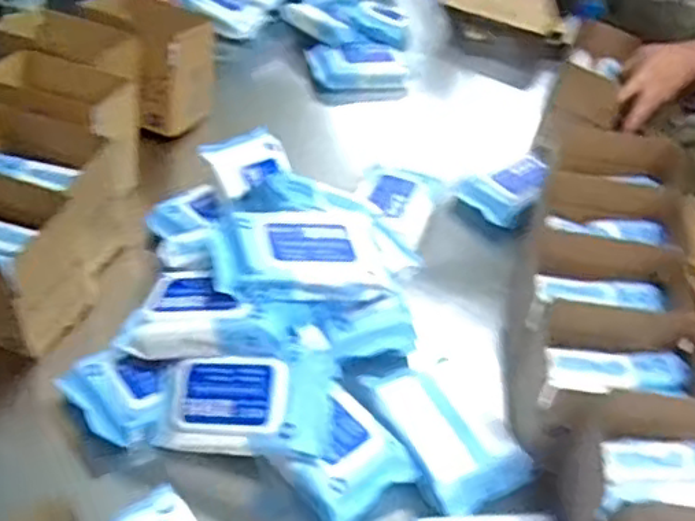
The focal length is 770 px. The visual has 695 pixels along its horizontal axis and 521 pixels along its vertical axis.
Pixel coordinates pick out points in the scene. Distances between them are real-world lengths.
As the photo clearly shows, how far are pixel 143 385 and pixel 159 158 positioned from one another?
0.523 meters

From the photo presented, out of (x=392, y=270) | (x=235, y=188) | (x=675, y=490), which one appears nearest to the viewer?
(x=675, y=490)

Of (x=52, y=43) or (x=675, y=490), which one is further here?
(x=52, y=43)

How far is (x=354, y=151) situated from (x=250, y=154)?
92.6 cm

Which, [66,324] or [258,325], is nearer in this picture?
[258,325]

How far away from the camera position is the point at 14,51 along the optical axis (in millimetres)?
1068

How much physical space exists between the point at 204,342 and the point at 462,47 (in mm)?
1225

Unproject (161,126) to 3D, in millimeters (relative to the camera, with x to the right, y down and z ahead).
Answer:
(-287, -206, 1200)

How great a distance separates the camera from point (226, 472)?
0.789 metres

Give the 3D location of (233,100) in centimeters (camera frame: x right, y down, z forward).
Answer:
(-25.9, -36.3, 176.8)

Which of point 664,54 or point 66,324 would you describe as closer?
point 66,324

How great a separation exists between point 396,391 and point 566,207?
0.356 m

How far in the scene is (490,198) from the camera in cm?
113.3

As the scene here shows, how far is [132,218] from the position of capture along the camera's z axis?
103.3 cm

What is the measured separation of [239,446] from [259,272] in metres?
0.169

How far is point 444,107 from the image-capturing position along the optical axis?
1.812 metres

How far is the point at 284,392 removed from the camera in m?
0.741

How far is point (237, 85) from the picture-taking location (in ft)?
5.790

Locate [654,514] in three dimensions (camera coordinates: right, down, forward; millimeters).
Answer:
(245, 203, 612)

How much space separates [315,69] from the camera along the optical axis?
143.0cm

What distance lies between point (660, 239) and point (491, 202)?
253 mm

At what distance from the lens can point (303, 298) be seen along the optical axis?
30.71 inches

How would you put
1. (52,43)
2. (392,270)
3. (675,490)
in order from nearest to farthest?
(675,490)
(392,270)
(52,43)
